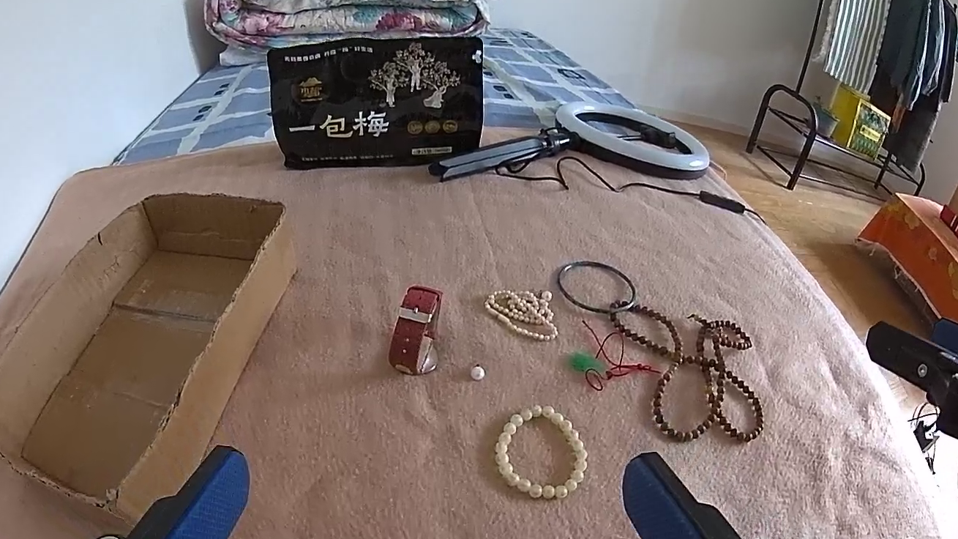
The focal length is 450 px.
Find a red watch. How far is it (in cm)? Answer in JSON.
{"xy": [412, 346], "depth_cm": 27.0}
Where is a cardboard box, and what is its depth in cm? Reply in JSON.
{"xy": [107, 392], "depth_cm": 26.5}
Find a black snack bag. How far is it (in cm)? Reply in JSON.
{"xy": [358, 102], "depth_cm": 45.0}
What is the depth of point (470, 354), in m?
0.317
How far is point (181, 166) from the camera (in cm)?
50.0
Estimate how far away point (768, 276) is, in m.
0.397
